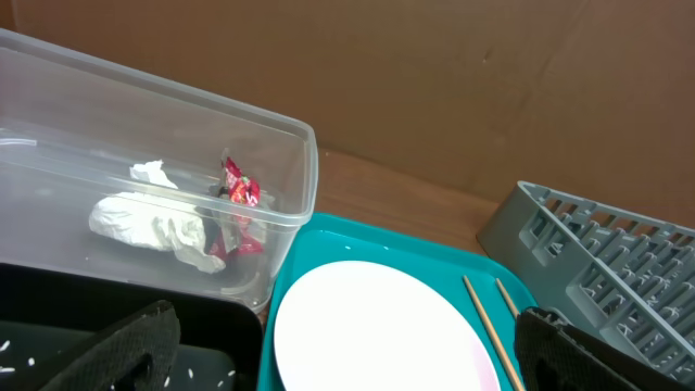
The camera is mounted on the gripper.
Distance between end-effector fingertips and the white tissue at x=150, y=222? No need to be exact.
Roughly 24 cm.
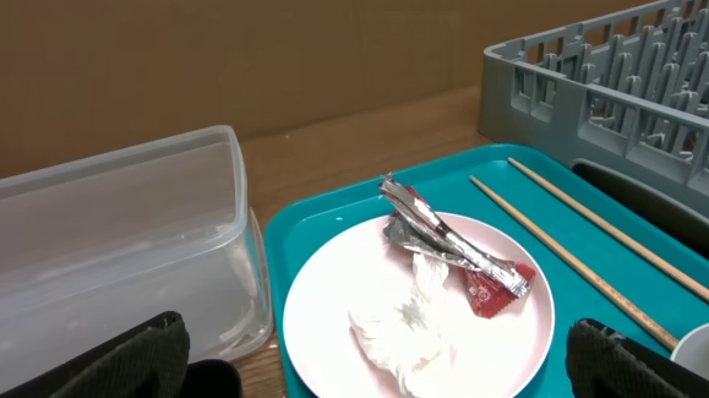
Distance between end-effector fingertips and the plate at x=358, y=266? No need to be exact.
Roughly 24 cm.
